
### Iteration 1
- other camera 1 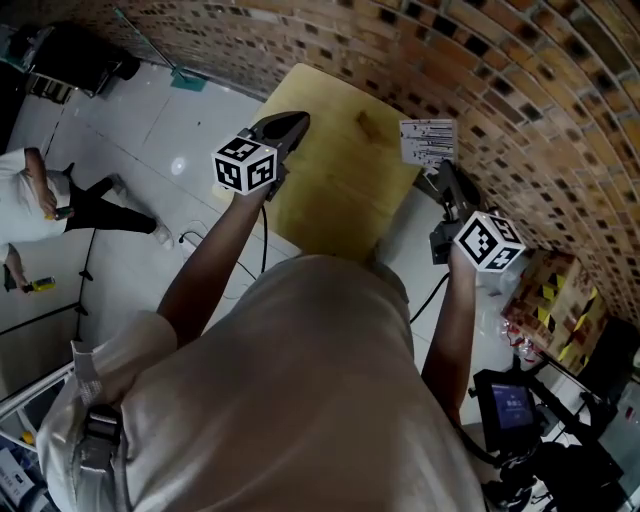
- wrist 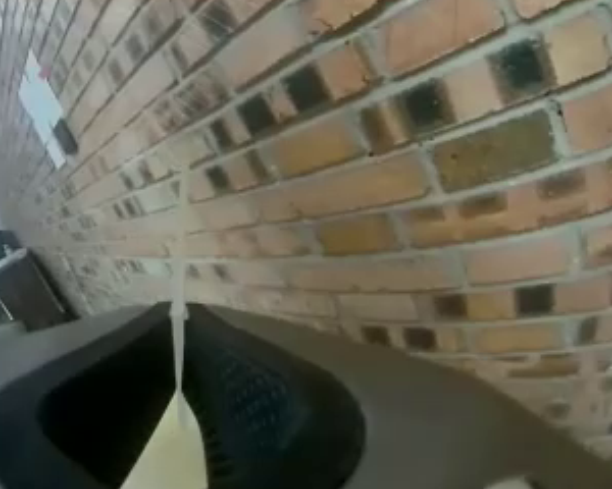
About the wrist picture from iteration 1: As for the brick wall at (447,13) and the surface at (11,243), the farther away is the surface at (11,243).

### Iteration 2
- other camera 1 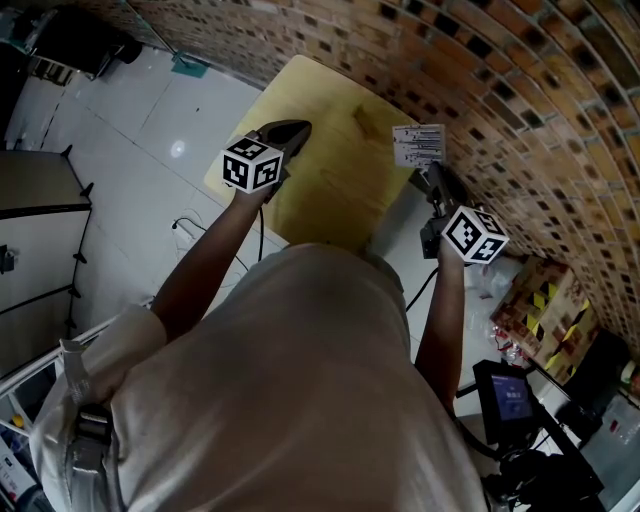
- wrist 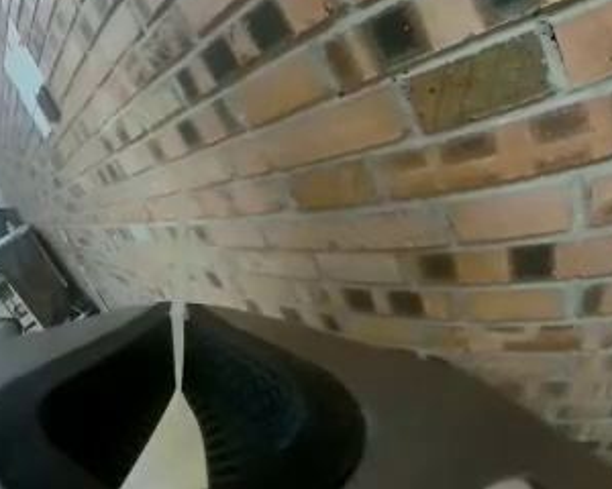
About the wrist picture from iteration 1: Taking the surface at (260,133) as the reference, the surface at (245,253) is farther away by 16.1 centimetres.
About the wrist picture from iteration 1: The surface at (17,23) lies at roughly 41.3 centimetres from the camera.

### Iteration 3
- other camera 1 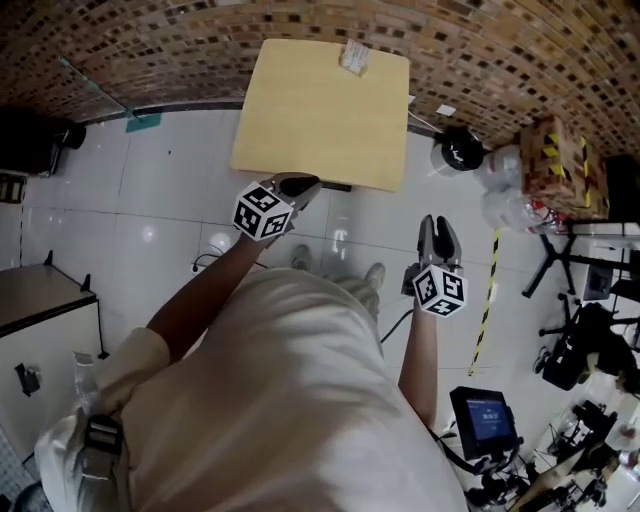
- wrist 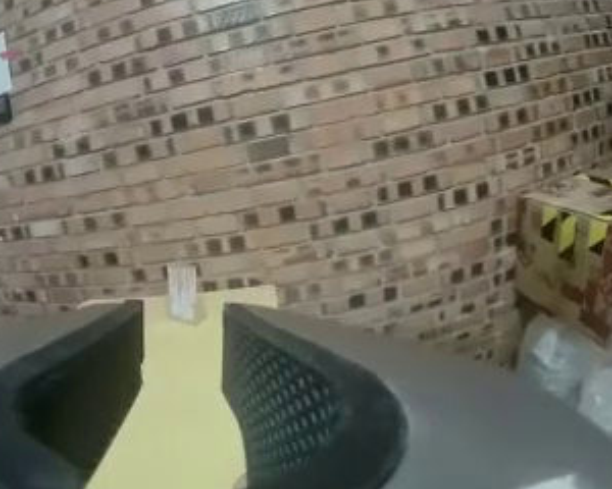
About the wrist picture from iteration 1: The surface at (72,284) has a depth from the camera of 164.1 centimetres.
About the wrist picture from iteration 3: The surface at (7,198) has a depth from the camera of 68.2 centimetres.
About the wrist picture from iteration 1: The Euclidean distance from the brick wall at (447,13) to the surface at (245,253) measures 42.9 centimetres.
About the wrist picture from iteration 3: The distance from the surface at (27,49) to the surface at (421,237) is 132.3 centimetres.
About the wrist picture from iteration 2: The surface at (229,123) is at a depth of 34.9 centimetres.
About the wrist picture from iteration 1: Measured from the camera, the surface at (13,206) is 172.9 centimetres away.
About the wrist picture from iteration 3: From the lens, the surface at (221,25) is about 64.2 centimetres away.
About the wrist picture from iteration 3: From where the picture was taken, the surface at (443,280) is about 101.1 centimetres away.
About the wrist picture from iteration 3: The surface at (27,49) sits 52.8 centimetres from the camera.
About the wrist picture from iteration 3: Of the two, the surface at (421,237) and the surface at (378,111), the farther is the surface at (421,237).
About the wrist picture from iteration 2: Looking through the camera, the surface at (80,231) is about 110.9 centimetres away.
